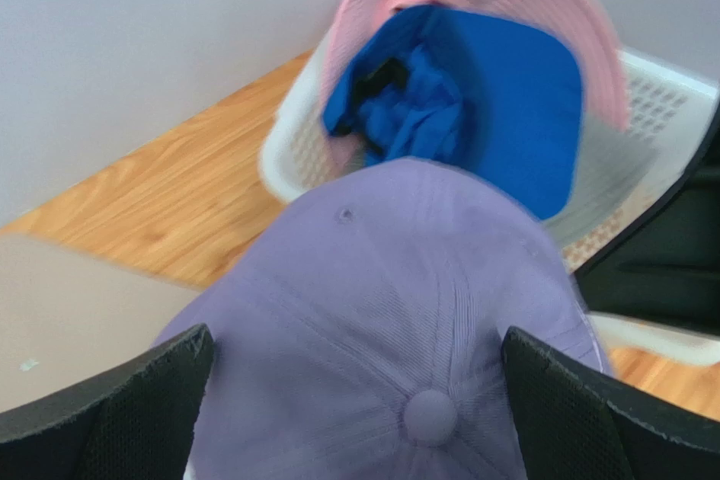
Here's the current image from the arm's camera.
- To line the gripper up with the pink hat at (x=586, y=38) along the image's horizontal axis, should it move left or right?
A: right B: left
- A
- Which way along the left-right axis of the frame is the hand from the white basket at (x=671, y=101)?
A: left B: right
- A
